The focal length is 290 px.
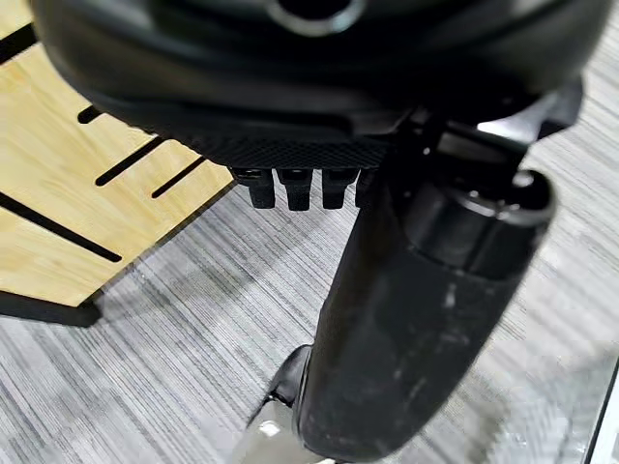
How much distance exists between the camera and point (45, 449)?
1.686 ft

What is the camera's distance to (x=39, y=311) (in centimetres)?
47.4

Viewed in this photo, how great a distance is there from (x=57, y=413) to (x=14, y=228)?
1.285 ft

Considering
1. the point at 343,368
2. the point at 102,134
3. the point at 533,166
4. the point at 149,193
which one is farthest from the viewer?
the point at 533,166

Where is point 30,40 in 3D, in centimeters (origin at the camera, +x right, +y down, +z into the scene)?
(-25.6, -17.8, 24.7)

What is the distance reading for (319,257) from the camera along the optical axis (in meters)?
0.663

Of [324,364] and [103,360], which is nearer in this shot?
[324,364]

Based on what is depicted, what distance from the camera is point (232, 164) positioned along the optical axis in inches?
3.34

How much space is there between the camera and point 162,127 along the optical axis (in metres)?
0.062

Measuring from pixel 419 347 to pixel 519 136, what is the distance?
1.76 inches

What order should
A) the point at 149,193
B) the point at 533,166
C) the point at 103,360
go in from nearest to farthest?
1. the point at 149,193
2. the point at 103,360
3. the point at 533,166

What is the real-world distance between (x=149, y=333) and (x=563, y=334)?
86.5 cm

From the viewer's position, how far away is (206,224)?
2.201ft

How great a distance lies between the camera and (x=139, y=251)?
0.573m

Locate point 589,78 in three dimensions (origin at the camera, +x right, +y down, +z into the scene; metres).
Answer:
(0.855, -0.538, 0.942)

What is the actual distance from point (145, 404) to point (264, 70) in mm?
680

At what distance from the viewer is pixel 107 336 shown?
1.907ft

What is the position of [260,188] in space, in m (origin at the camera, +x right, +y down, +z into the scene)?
(-0.028, -0.025, 0.131)

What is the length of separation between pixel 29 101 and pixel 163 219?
11.78 inches

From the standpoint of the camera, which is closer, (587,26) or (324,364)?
(587,26)

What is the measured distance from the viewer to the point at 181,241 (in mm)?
655

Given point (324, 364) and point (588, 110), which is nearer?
point (324, 364)

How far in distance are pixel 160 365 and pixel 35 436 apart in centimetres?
23.9
